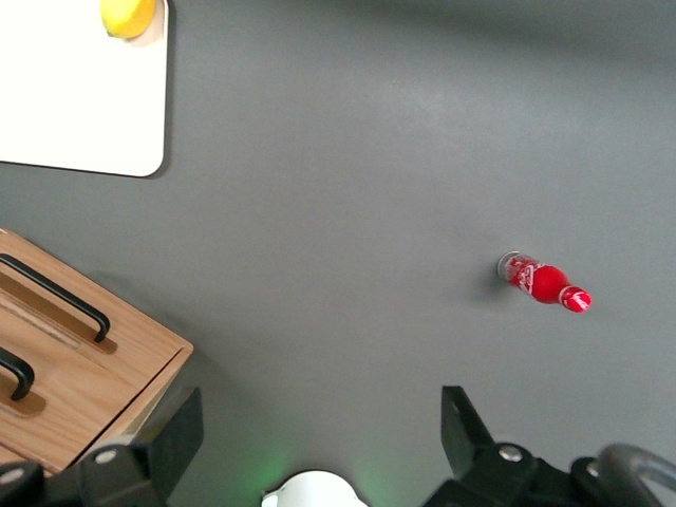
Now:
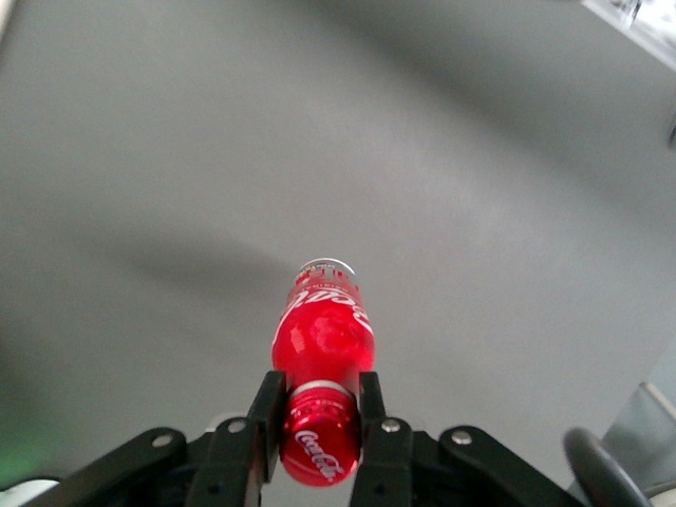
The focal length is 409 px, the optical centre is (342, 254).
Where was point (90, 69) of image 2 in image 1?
[237, 134]
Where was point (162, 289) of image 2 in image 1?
[346, 289]
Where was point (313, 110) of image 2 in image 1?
[421, 98]
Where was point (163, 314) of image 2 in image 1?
[352, 309]
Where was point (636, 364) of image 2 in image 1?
out of view
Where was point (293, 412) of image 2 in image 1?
moved
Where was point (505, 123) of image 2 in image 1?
[586, 45]
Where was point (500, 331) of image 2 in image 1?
[637, 226]
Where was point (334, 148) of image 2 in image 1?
[448, 123]
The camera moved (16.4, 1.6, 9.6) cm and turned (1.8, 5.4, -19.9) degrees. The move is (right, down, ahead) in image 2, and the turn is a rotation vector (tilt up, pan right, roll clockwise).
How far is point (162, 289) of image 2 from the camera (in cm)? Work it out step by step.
Match in image 1: (346, 289)
Lens distortion: small
Corrected for the turn = (346, 289) rotated by (-1.8, -5.4, 19.9) degrees = (294, 295)
Parallax in x = 294 - 162 = 132 px
Pixels from centre = 294 - 342 = -48 px
Depth = (focal length * move right - pixels from centre * move ahead) / parallax = (409 * 16.4 - (-48) * 9.6) / 132 = (6707.6 - (-460.8)) / 132 = 7168.4 / 132 = 54.3 cm
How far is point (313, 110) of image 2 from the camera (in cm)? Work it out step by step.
Match in image 1: (421, 98)
Lens distortion: small
Corrected for the turn = (421, 98) rotated by (-1.8, -5.4, 19.9) degrees = (426, 144)
Parallax in x = 426 - 313 = 113 px
Pixels from centre = 426 - 342 = 84 px
Depth = (focal length * move right - pixels from centre * move ahead) / parallax = (409 * 16.4 - 84 * 9.6) / 113 = (6707.6 - 806.4) / 113 = 5901.2 / 113 = 52.2 cm
